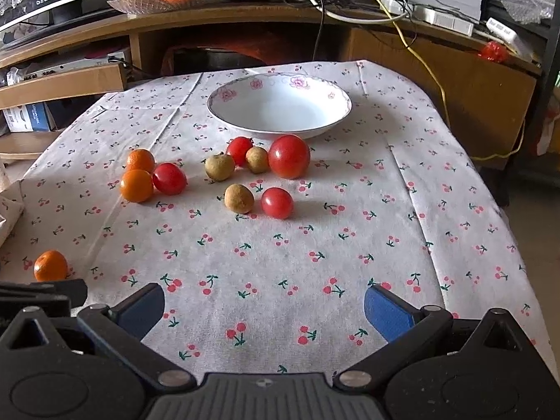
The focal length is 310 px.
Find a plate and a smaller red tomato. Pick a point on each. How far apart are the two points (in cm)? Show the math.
Plate: pixel (267, 106), depth: about 41.1 cm
Smaller red tomato: pixel (277, 201), depth: about 25.9 cm
Gap in the image plane: about 14.0 cm
Depth gap = 41.1 - 25.9 = 15.2 cm
Distance = sqrt(gap in the image plane^2 + depth gap^2) = sqrt(14.0^2 + 15.2^2) = 20.7 cm
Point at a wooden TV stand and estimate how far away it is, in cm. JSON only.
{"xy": [488, 97], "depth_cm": 47.7}
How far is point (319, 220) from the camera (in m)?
0.269
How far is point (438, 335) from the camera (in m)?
0.071
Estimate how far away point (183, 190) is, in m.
0.301
